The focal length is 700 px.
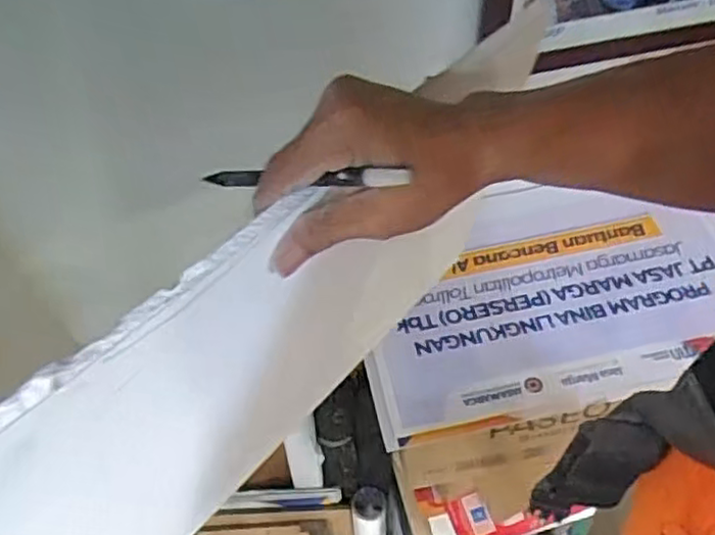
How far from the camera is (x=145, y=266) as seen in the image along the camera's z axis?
51.08 inches

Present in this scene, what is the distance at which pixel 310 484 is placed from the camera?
177.4 cm

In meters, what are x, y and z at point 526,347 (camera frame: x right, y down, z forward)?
(0.291, 0.138, 1.204)

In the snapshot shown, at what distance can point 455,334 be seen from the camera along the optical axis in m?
1.22

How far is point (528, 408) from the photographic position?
112.2cm

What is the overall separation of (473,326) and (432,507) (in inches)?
26.27

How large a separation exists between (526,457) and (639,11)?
2.722 feet

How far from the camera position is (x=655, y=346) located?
1.16 m

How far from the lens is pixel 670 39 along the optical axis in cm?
116.8

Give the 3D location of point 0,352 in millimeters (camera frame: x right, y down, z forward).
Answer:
(-710, 170, 1390)

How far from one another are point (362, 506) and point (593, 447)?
1.52 m

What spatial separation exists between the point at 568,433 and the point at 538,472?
0.12 m

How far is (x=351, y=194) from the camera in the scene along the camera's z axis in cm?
36.0

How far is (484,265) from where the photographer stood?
51.85 inches

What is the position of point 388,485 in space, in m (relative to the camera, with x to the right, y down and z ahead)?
(0.081, 0.566, 1.814)

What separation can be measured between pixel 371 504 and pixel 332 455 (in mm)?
195

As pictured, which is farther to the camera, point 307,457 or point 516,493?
point 307,457

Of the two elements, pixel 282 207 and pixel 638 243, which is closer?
pixel 282 207

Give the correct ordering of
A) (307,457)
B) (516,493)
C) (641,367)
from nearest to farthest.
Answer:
(641,367), (516,493), (307,457)

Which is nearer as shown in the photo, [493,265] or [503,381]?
[503,381]

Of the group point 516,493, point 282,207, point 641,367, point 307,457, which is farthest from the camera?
point 307,457

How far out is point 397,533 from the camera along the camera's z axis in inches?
76.10

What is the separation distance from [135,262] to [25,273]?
0.20 m
